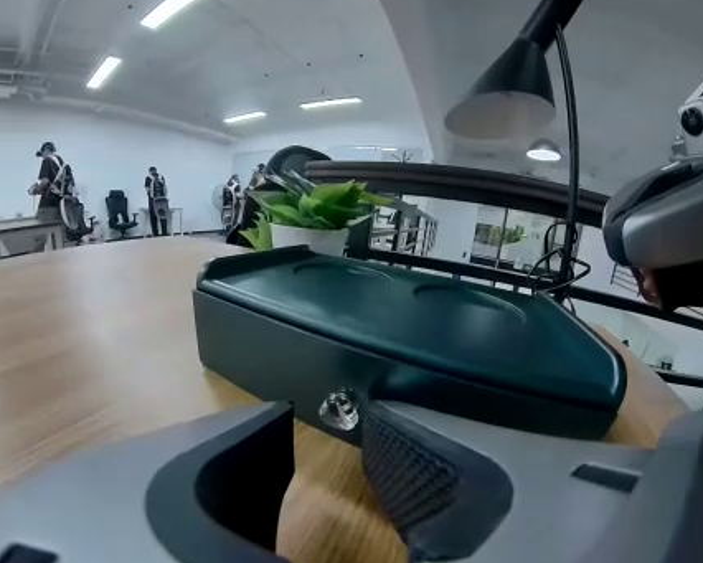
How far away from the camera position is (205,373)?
16.2cm

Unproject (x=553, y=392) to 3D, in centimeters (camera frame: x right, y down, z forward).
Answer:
(8.6, 4.6, 8.5)

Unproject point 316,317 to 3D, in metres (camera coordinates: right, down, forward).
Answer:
(-0.018, 0.019, 0.128)

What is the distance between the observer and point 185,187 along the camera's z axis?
15.621 feet

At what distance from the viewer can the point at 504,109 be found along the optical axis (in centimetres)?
25.5

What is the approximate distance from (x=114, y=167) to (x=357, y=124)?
197.11 inches

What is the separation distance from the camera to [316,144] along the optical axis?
497.0 cm

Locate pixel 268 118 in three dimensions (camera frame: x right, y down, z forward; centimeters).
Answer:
(-187.2, -376.3, 490.9)

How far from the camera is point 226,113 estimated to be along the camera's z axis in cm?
471.8

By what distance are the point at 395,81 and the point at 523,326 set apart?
5378mm

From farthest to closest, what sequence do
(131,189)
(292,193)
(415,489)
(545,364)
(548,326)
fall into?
(131,189) → (292,193) → (548,326) → (545,364) → (415,489)

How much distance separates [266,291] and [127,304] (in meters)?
0.238

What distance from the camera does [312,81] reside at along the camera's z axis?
13.598 feet

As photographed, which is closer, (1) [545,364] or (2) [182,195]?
(1) [545,364]

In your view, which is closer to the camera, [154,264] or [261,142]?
[154,264]

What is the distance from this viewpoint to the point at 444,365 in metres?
0.101

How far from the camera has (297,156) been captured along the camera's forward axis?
78.1 centimetres

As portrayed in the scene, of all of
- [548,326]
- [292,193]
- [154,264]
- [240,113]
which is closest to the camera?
[548,326]

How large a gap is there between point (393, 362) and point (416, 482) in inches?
1.96

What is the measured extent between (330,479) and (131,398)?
0.446 ft

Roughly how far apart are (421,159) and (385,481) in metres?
5.376

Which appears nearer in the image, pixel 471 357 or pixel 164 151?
pixel 471 357

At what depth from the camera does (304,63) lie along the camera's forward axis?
356.8 cm
